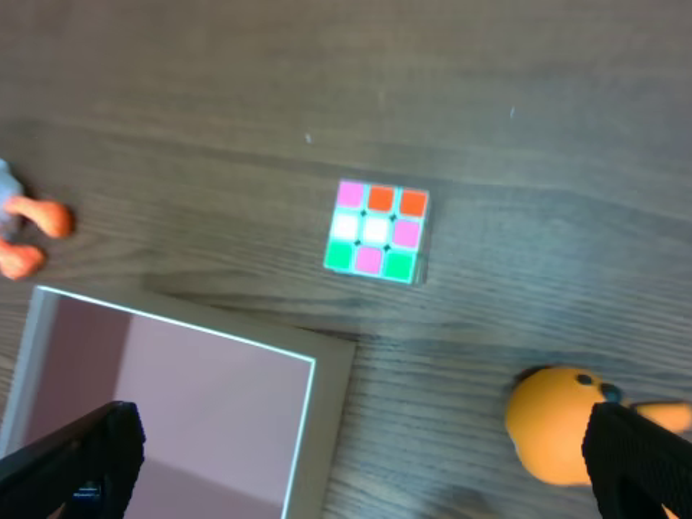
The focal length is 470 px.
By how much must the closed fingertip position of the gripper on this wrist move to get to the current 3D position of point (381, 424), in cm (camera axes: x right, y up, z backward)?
(2.3, -8.0, -23.0)

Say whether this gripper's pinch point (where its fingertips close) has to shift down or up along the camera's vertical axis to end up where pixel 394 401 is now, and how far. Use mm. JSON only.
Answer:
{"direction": "down", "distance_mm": 64}

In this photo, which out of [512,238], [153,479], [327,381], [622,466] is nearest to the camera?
[622,466]

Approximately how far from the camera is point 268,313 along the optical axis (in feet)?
1.164

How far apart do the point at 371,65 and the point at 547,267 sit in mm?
196

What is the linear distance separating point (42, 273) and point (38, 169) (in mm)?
96

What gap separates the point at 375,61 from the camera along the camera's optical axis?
0.352 m

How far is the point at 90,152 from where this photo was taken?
0.414 m

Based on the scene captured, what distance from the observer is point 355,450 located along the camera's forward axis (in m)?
0.328

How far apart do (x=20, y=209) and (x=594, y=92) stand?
1.471 feet

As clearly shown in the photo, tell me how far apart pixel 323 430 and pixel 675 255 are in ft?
0.806

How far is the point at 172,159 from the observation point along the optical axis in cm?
39.1

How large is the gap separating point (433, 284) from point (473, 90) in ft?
0.465

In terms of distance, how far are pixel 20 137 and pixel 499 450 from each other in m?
0.486

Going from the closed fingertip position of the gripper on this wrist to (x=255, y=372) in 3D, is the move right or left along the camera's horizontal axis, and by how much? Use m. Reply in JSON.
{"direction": "left", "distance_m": 0.069}

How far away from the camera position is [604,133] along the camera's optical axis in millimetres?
304

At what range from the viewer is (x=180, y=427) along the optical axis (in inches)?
14.33

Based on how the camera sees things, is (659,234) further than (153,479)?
No

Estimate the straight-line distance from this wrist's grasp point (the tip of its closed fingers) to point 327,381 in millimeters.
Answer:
189

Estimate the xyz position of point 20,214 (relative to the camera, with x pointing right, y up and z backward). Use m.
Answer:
(-0.277, 0.039, -0.402)

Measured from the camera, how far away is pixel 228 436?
0.353 meters

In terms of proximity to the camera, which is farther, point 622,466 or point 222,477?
point 222,477

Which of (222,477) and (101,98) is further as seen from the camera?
(101,98)

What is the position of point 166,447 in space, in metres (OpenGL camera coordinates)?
(-0.139, -0.146, -0.366)

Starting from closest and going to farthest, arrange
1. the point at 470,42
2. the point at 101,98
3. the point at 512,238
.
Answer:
1. the point at 512,238
2. the point at 470,42
3. the point at 101,98

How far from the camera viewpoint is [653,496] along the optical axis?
73 millimetres

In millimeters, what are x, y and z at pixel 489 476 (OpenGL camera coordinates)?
(94, -142, -303)
